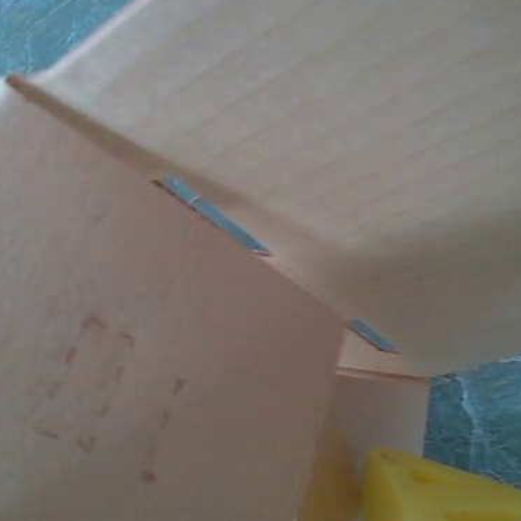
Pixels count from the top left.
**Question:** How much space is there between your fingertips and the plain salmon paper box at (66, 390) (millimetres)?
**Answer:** Something like 53mm.

